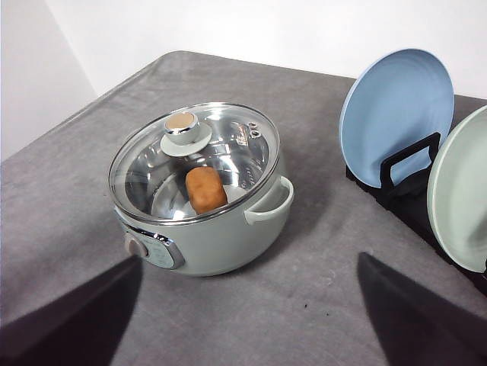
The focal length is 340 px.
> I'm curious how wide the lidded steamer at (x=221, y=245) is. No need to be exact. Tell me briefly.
The lidded steamer at (x=221, y=245): about 225 millimetres.
